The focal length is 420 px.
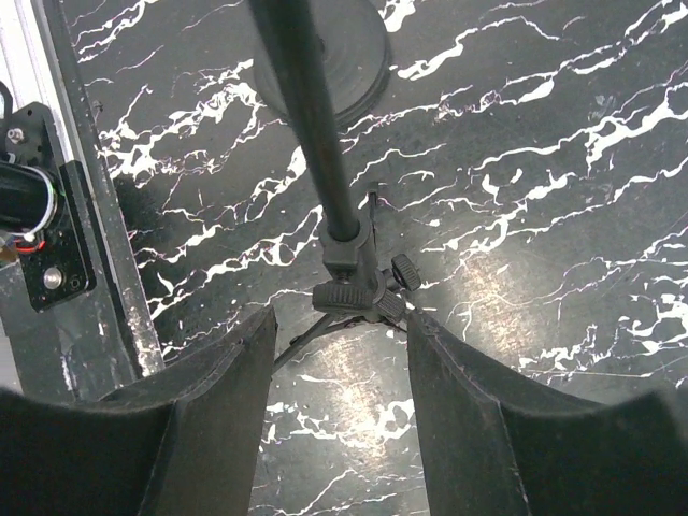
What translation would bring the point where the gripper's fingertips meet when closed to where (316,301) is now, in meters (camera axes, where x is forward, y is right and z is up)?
(0.003, -0.009, 0.006)

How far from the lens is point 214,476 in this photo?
8.1cm

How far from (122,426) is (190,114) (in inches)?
14.89

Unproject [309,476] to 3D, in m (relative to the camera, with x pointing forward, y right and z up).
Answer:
(0.330, -0.028, -0.169)

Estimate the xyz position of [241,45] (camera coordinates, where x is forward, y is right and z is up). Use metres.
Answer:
(0.368, -0.091, 0.191)

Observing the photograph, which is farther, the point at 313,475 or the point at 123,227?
the point at 123,227

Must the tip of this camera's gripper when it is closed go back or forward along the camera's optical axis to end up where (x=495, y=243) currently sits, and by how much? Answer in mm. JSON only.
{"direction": "forward", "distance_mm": 160}

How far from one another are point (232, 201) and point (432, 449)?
0.298 m

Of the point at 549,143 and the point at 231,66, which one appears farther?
the point at 231,66

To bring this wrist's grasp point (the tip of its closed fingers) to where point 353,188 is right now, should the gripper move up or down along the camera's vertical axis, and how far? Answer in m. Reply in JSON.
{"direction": "up", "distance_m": 0.078}

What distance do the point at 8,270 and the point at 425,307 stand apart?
1.333 ft

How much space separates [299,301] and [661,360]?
0.259 meters

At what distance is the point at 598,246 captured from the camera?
29.3 cm

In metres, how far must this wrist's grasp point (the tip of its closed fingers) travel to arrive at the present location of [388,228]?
0.188

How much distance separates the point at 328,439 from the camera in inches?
12.93

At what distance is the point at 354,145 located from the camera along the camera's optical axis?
0.339 m

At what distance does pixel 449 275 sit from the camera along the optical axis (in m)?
0.315

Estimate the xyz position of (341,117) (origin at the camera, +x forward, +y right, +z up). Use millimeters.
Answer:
(333, -3, 114)

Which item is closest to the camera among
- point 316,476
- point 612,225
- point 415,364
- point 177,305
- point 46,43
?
point 415,364

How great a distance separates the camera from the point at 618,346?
286 millimetres

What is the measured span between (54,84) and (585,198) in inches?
19.55

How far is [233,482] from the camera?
9.6cm

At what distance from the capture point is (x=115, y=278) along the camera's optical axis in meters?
0.392

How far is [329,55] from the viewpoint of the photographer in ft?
1.073

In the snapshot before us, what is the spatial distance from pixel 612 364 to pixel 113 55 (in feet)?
1.639

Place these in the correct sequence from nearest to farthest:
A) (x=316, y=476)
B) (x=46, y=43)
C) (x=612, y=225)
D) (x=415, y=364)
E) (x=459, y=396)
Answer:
(x=459, y=396)
(x=415, y=364)
(x=612, y=225)
(x=316, y=476)
(x=46, y=43)

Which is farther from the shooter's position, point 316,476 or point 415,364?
point 316,476
